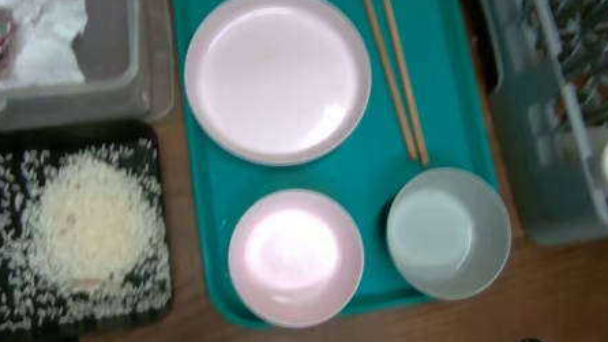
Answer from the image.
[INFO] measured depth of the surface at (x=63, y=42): 43 cm
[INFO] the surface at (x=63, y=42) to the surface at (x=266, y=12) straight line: 20 cm
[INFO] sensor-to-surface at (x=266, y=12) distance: 47 cm
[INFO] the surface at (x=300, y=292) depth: 42 cm
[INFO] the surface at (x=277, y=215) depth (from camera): 42 cm
